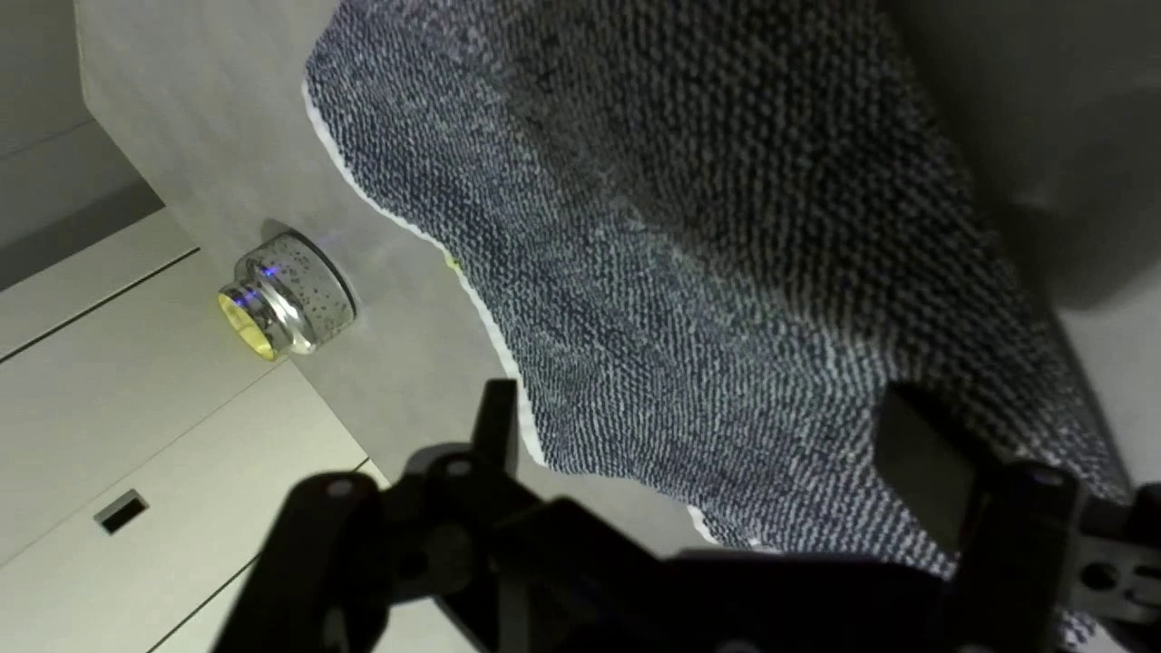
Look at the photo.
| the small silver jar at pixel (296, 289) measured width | 8 centimeters |
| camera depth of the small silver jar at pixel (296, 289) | 45 centimeters |
